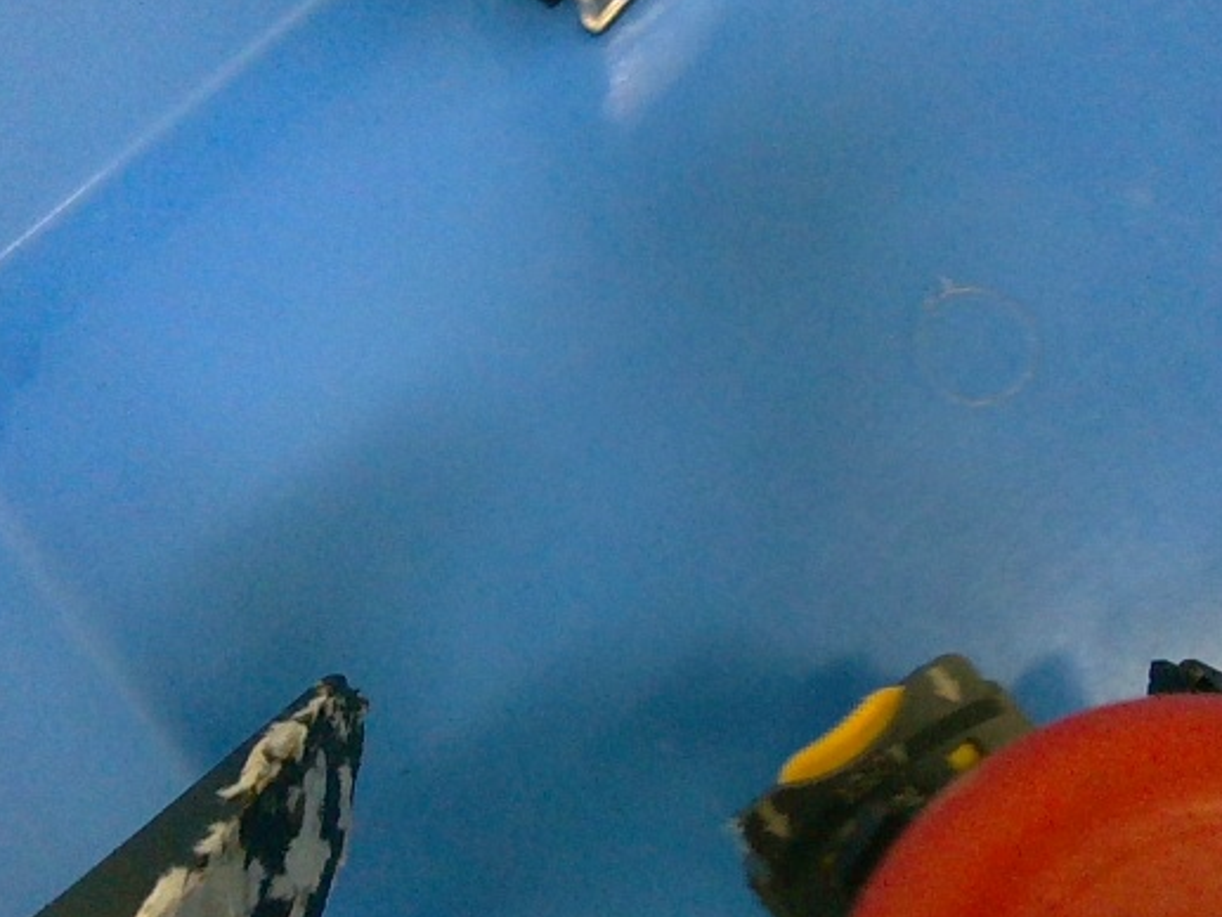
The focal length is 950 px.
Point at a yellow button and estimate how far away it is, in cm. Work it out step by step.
Position in the image: (875, 714)
Opposite edges: (790, 784), (901, 696)
Size in pixels = √((901 − 790)² + (784 − 696)²) = 142 px
True size ≈ 1.3 cm
Depth = focal length × true size / size in pixels = 950 × 1.3 / 142 = 8.7 cm
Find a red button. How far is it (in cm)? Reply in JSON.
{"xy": [1173, 863], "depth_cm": 6.2}
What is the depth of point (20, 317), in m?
0.13
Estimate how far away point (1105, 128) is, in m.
0.13
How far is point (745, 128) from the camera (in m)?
0.13
